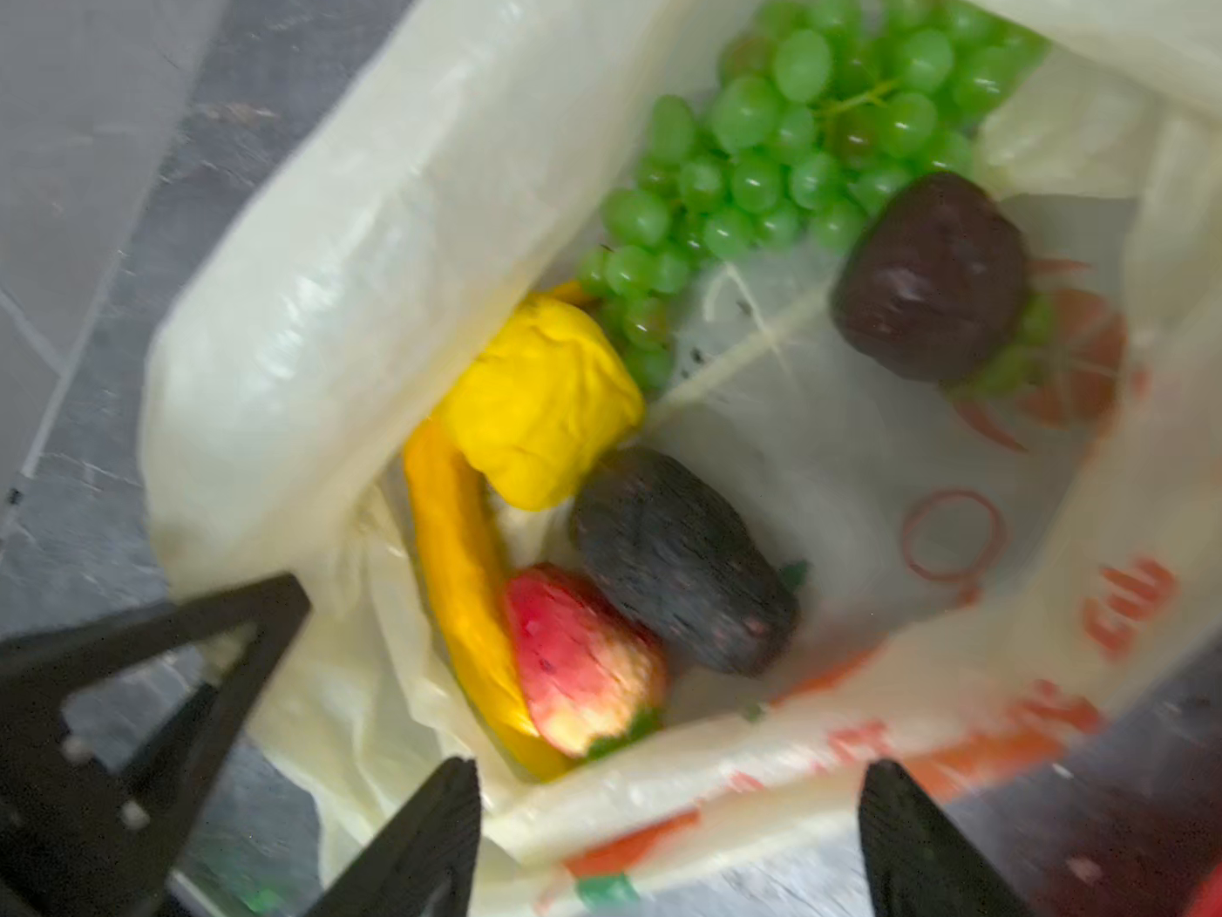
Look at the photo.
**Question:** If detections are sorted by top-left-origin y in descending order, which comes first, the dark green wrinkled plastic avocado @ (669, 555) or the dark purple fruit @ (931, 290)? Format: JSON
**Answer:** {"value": "the dark green wrinkled plastic avocado"}

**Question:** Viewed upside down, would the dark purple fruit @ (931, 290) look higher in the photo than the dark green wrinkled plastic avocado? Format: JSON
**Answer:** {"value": "no"}

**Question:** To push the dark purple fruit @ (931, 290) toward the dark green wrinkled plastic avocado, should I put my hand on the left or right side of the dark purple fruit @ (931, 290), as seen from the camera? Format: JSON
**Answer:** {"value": "right"}

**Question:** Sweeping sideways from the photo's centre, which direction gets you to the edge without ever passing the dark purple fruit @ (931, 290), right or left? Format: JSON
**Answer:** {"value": "left"}

